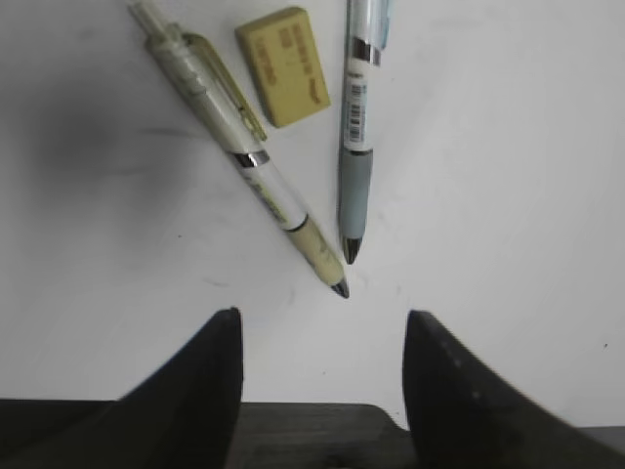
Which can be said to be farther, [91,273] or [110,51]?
[91,273]

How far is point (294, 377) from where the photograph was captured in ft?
0.793

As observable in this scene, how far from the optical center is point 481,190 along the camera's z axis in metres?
0.227

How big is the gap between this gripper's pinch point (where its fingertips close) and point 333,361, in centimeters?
13.3

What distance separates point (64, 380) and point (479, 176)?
19.4 cm

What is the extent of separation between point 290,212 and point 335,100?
4.4 centimetres

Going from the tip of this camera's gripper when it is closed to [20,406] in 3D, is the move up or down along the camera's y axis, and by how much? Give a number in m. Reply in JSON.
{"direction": "down", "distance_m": 0.038}

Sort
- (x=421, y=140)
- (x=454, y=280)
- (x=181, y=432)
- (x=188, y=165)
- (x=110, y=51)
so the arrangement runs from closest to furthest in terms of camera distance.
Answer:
(x=181, y=432)
(x=110, y=51)
(x=188, y=165)
(x=421, y=140)
(x=454, y=280)

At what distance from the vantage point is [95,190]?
15.5 cm

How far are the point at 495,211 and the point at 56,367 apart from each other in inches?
8.03

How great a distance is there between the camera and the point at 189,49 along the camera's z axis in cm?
13.9

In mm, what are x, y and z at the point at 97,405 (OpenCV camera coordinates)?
(-90, 78, 201)

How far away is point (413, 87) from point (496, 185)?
0.075 m

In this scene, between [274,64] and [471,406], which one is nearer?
[471,406]

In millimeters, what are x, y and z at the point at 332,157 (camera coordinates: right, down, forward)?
(8, -23, 185)

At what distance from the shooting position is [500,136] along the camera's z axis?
214 mm

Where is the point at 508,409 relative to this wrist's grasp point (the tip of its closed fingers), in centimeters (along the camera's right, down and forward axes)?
(2.8, -0.5, -4.4)

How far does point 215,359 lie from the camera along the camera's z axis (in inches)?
3.67

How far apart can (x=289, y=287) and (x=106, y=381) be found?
0.082m

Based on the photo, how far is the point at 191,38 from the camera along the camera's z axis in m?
0.140

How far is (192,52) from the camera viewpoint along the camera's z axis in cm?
14.0

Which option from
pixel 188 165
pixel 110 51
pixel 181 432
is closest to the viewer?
pixel 181 432

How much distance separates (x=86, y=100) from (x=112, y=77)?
10 mm

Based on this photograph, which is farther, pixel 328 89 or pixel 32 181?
pixel 328 89

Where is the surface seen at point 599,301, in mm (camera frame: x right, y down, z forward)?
(193, 57, 327)

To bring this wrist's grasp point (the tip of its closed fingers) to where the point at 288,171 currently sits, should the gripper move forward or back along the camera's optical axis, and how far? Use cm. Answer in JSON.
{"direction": "forward", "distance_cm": 6.0}

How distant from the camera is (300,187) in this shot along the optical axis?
0.608ft
